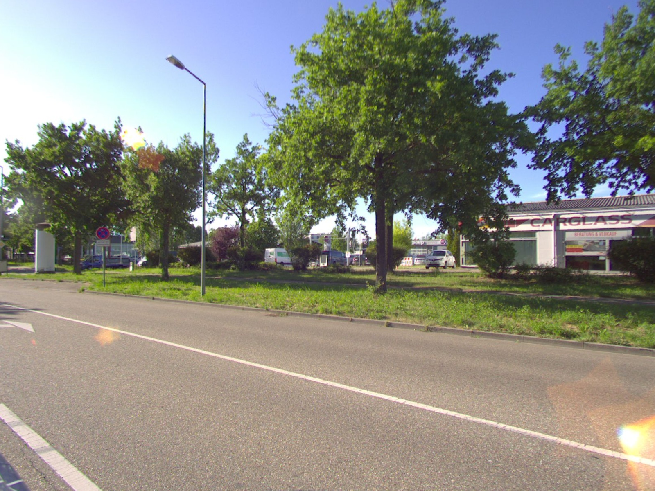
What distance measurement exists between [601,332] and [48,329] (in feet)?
38.0

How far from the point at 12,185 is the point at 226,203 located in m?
13.5

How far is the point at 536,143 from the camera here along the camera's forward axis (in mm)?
10181

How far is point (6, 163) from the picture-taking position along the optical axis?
2622 cm

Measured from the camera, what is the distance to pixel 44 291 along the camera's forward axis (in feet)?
66.4

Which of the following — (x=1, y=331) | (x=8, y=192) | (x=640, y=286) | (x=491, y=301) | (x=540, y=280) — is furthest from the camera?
(x=8, y=192)

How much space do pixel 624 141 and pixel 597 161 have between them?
6.08 ft

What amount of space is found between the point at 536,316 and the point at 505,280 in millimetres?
10731

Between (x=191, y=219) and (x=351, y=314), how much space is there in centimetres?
3024

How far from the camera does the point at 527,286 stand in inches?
701

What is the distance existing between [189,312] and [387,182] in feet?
23.5

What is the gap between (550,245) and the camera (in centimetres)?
2796

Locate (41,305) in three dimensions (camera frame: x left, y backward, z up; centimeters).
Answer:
(975, -1343, -201)

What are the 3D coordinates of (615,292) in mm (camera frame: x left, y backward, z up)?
(-10046, -14904, -1597)

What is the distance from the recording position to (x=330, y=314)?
37.3 ft

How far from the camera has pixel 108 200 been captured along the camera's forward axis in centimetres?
2868

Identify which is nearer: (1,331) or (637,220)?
(1,331)

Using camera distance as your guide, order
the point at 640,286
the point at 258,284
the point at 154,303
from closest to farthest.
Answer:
the point at 154,303 < the point at 640,286 < the point at 258,284

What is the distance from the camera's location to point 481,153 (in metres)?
9.34

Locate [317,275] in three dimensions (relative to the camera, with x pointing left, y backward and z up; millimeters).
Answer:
(716, -26432, -1880)

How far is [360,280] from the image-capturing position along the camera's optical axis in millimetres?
22334

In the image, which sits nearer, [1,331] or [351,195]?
[1,331]
